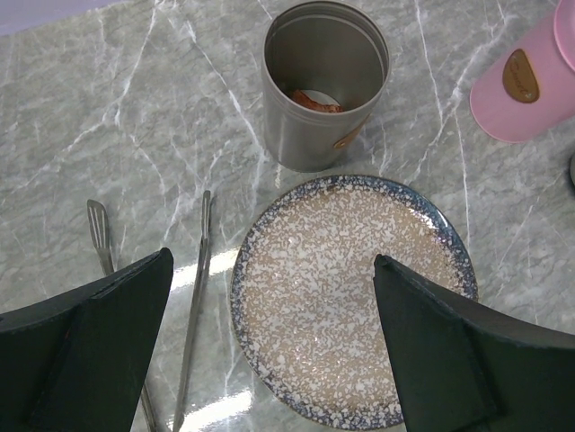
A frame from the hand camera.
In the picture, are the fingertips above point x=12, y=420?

Yes.

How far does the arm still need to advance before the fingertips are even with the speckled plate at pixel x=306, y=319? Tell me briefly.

Something like 0.080 m.

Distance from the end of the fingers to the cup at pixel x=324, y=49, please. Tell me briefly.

Something like 0.271 m.

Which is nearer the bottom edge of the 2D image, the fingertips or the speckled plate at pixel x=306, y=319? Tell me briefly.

The speckled plate at pixel x=306, y=319 is nearer the bottom of the 2D image than the fingertips.

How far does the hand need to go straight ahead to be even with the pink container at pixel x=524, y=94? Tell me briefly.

Estimated 0.258 m.

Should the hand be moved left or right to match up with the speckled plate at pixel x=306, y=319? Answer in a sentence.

I'd say right.

